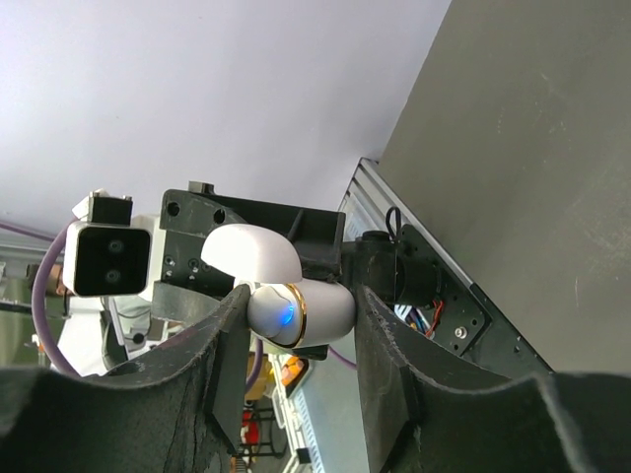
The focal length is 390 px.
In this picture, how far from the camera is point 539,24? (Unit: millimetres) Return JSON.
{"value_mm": 411}
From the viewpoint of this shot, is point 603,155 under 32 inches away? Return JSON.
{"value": true}
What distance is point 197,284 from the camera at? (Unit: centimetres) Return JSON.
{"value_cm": 22.0}
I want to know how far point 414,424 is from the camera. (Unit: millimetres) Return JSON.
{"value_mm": 59}
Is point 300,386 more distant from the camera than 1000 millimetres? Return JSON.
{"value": false}
